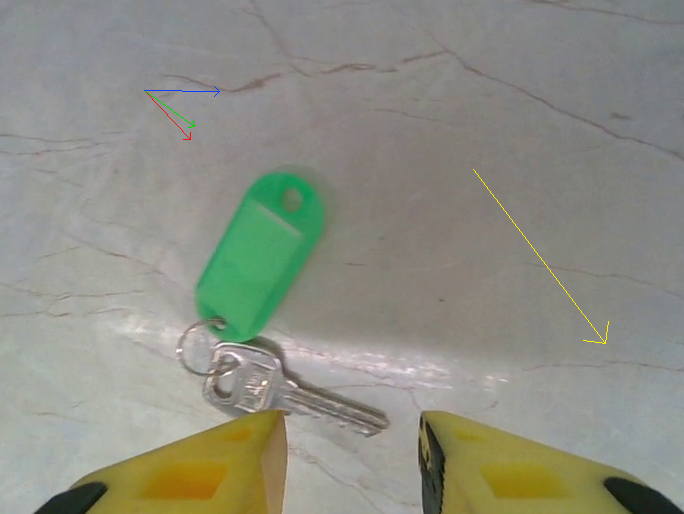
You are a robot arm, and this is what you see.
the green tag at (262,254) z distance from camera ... 118 mm.
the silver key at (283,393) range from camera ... 130 mm.
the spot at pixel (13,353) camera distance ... 138 mm.
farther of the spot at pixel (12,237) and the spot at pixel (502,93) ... The spot at pixel (12,237).
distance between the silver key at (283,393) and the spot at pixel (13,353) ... 85 mm.
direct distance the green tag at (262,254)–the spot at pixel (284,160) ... 25 mm.
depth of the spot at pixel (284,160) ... 115 mm.
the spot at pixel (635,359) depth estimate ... 116 mm.
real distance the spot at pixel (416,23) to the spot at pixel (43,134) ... 100 mm.
